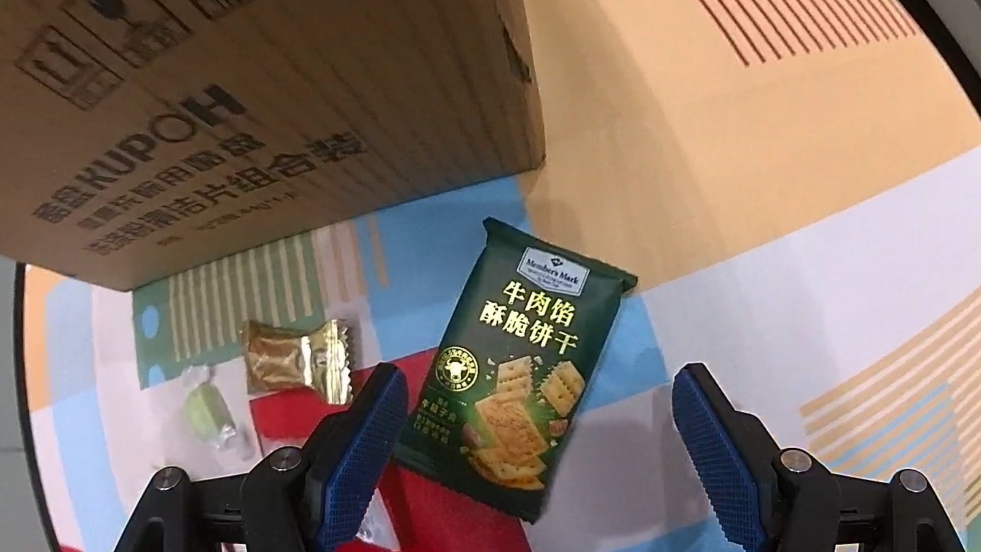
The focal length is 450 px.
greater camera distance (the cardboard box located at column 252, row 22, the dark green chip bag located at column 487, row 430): The dark green chip bag
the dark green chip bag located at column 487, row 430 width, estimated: 4.6 cm
